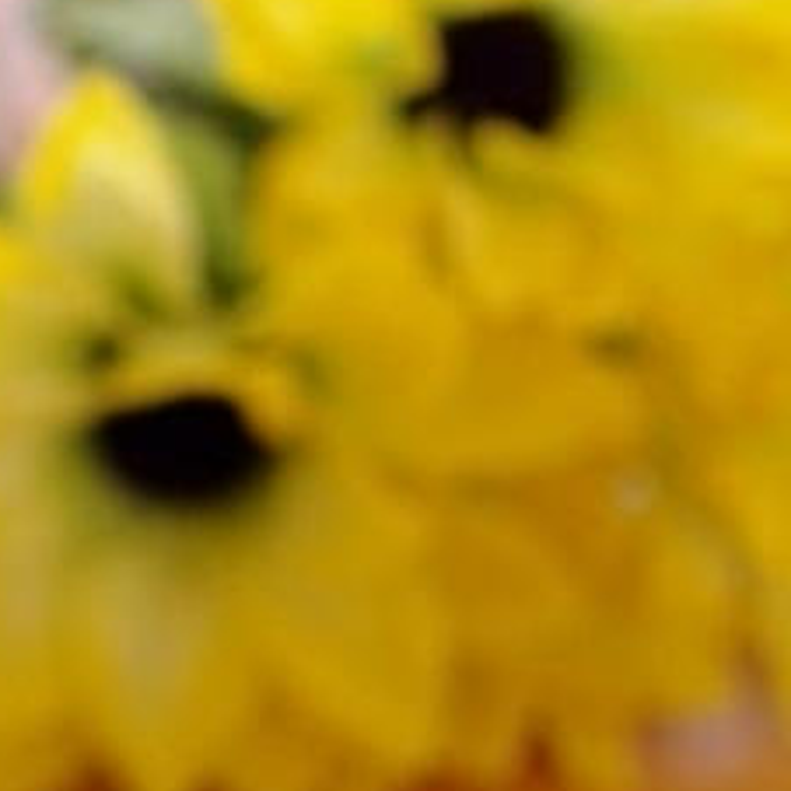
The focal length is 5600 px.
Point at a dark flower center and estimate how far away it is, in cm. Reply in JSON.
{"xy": [183, 449], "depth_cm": 57.8}
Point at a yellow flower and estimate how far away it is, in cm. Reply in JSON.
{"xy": [138, 512], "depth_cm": 57.5}
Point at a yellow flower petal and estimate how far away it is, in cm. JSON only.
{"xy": [155, 670], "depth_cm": 57.0}
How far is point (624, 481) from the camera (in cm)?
58.1
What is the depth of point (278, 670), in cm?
57.2
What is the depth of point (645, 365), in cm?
57.6
